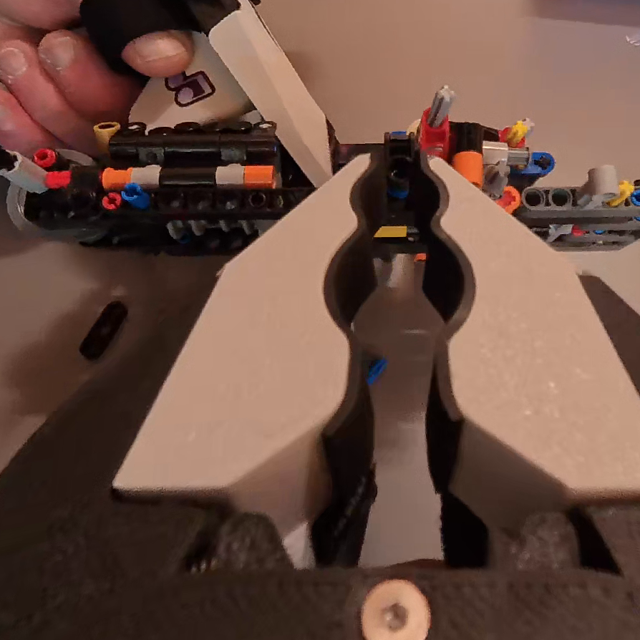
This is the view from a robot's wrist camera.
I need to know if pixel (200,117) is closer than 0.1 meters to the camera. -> no
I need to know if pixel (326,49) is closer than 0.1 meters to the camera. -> no
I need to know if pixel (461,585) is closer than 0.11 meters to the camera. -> yes
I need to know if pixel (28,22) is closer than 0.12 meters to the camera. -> no
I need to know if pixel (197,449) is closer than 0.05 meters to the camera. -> no
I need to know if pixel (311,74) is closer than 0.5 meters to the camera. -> yes
